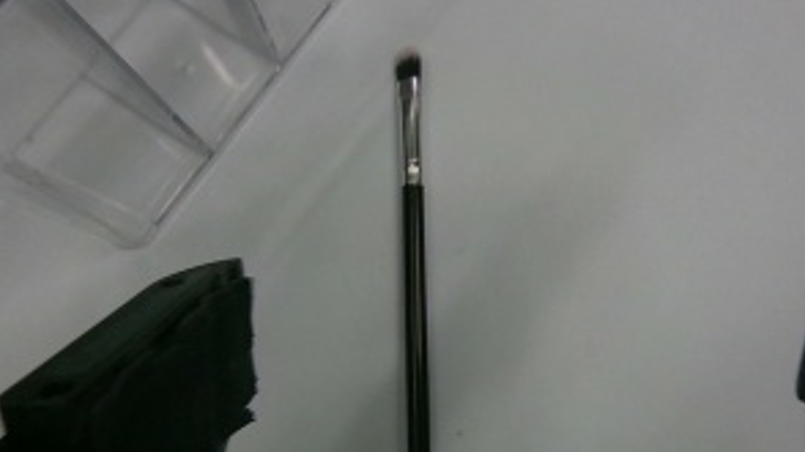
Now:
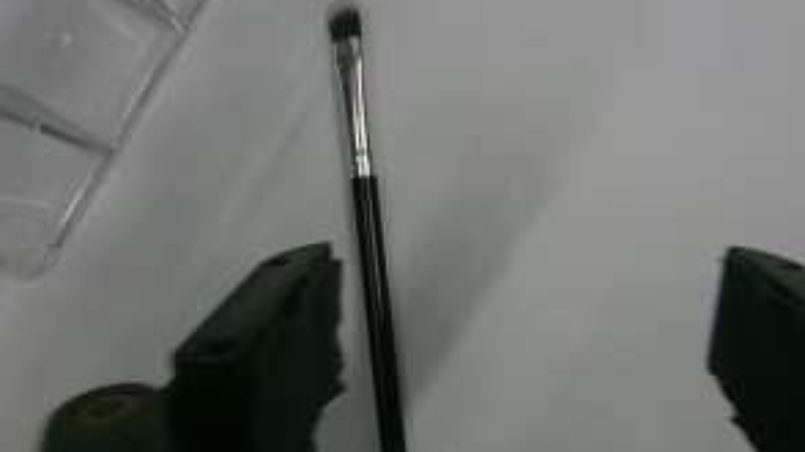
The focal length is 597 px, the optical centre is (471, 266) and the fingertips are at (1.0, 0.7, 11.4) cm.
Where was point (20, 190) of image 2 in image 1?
[136, 178]
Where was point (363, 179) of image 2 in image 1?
[412, 187]
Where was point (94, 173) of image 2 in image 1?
[196, 169]
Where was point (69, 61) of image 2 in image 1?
[191, 84]
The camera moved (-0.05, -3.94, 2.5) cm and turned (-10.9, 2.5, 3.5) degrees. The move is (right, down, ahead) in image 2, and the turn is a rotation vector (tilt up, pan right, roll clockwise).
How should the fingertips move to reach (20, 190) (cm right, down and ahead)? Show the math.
In image 1: (136, 178)
Lens distortion: small
Without the rotation = (136, 178) rotated by (10.9, -2.5, -3.5) degrees = (76, 77)
Shift in y = 77 − 190 = -113 px
Pixels from centre = 77 − 266 = -189 px
Depth = (focal length × move down − pixels from centre × move ahead) ÷ shift = (597 × (-3.94) − (-189) × 2.5) ÷ (-113) = (-2352.18 − (-472.5)) ÷ (-113) = -1879.68 ÷ (-113) = 16.6 cm
Right of the camera ≈ -12.7 cm
Down from the camera ≈ -2.1 cm
From the fingertips = (right, down, depth) − fingertips = (-12.7, -2.1, 16.6) − (1.0, 0.7, 11.4) = (-13.7, -2.8, 5.2) cm
If I closed now, would that point be between the fingertips? no
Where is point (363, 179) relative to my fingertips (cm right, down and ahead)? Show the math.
In image 1: (412, 187)
Lens distortion: small
Without the rotation = (412, 187) rotated by (10.9, -2.5, -3.5) degrees = (374, 71)
Shift in y = 71 − 179 = -108 px
Pixels from centre = 71 − 266 = -195 px
Depth = (focal length × move down − pixels from centre × move ahead) ÷ shift = (597 × (-3.94) − (-195) × 2.5) ÷ (-108) = (-2352.18 − (-487.5)) ÷ (-108) = -1864.68 ÷ (-108) = 17.3 cm
Right of the camera = (x − centre x) × depth ÷ focal length = (363 − 471) × 17.3 ÷ 597 = -3.1 cm
Down from the camera = (y − centre y) × depth ÷ focal length = (179 − 266) × 17.3 ÷ 597 = -2.5 cm
From the fingertips = (right, down, depth) − fingertips = (-3.1, -2.5, 17.3) − (1.0, 0.7, 11.4) = (-4.1, -3.2, 5.9) cm
If I closed now, would that point be between the fingertips? no
